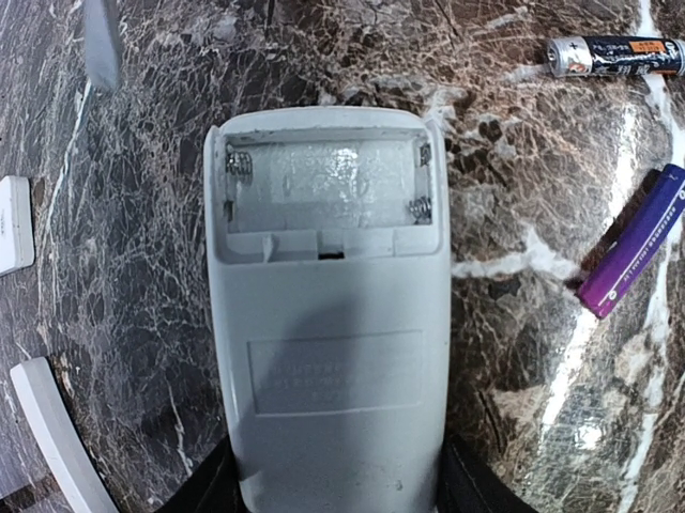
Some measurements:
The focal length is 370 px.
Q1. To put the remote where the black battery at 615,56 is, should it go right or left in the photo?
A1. Right.

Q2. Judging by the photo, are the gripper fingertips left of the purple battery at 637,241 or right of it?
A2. Left.

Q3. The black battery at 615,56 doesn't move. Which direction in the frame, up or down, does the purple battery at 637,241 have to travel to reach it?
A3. Up.

